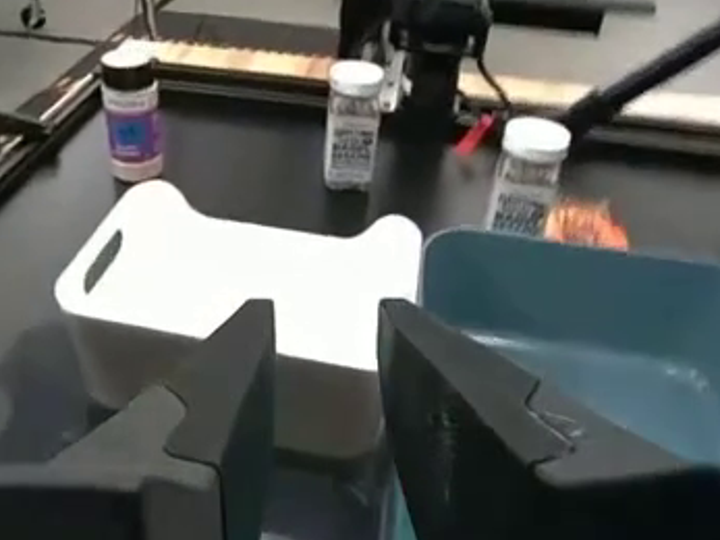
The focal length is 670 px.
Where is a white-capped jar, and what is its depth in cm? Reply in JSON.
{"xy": [536, 140], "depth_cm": 47.8}
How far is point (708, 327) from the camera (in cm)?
41.2
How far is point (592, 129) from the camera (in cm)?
69.2
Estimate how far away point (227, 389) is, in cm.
7.3
